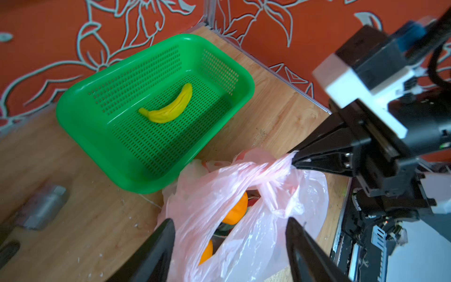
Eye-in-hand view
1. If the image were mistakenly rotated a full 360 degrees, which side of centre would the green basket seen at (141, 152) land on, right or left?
left
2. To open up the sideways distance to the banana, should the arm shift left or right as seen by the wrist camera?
right
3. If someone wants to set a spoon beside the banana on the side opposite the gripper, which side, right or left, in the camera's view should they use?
left
